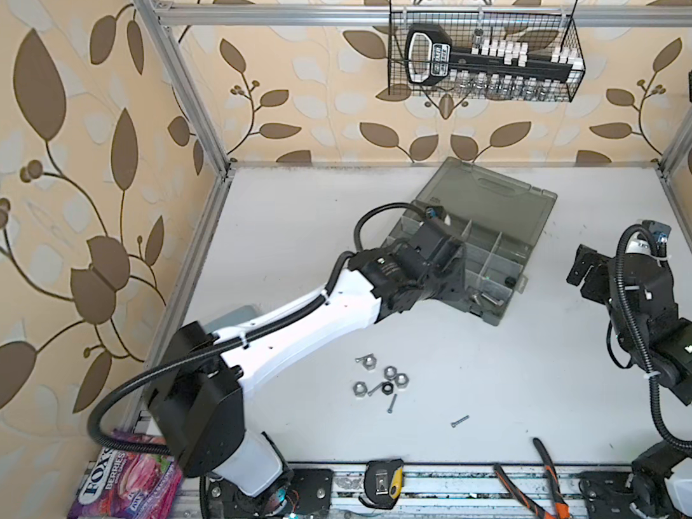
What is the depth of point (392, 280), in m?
0.563
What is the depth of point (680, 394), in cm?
53.8
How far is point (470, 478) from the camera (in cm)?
77.5
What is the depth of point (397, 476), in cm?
74.7
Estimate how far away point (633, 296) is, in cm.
56.3
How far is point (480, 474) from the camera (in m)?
0.783
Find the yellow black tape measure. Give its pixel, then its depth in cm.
(380, 475), 74.5 cm
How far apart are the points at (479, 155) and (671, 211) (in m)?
0.487
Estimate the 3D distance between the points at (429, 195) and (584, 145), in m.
0.433
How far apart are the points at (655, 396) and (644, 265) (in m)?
0.149
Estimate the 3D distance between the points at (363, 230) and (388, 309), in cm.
19.4
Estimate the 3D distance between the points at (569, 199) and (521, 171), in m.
0.141
